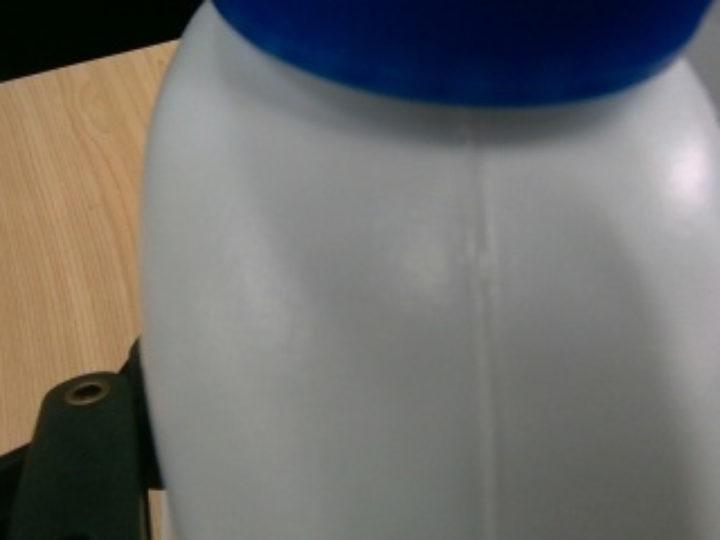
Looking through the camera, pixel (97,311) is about 25.5 cm away.
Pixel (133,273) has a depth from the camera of 27.2 cm.
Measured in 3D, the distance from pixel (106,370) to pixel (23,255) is 10.2 cm.
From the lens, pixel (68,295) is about 25.9 cm away.
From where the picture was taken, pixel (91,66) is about 40.0 cm away.
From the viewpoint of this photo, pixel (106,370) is 23.5 cm away.
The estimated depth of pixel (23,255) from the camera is 27.4 cm.
